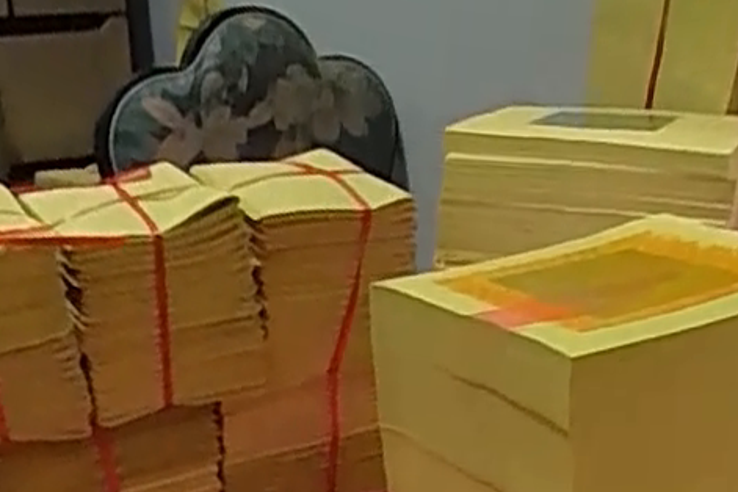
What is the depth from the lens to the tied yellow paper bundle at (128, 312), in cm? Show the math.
Opposite edges: (133, 171), (192, 406)
True size across the line of sight: about 17.5 cm
Size in pixels = sqrt((192 - 133)^2 + (406 - 171)^2) = 242 px
Focal length: about 1070 px
Depth = focal length * true size / size in pixels = 1070 * 17.5 / 242 = 77.4 cm
